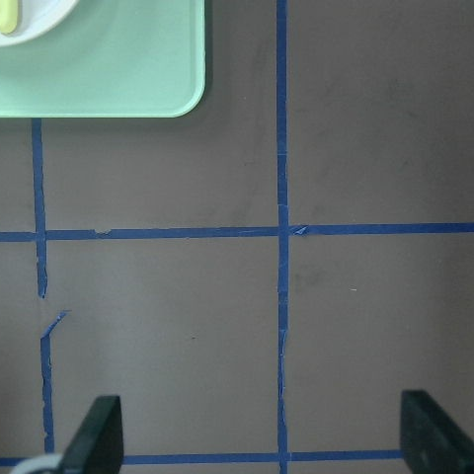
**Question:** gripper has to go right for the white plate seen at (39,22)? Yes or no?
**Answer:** No.

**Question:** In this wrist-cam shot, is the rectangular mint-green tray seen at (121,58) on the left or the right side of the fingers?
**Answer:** I'd say left.

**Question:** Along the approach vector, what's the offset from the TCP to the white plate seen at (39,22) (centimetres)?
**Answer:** The white plate seen at (39,22) is 30.0 centimetres ahead.

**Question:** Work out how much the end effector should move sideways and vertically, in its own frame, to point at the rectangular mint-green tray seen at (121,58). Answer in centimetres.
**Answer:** The in-plane displacement from the gripper axis to the rectangular mint-green tray seen at (121,58) amounts to 11.3 centimetres to the left and 20.1 centimetres up.

